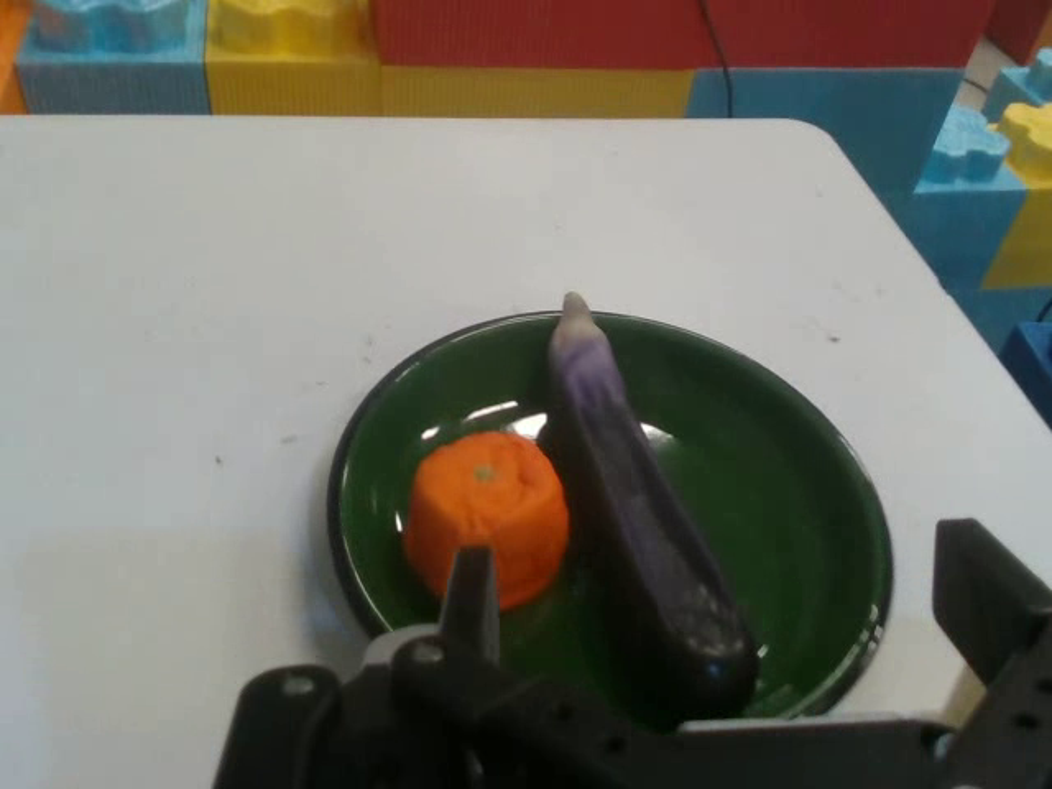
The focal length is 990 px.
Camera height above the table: 335 mm
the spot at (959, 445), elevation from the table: 0 mm
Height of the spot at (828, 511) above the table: 20 mm
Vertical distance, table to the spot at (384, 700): 217 mm
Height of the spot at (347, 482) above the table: 29 mm
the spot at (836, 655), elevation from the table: 26 mm
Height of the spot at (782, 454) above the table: 17 mm
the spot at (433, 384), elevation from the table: 23 mm
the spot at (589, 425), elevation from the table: 39 mm
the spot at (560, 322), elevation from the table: 40 mm
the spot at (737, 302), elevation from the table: 0 mm
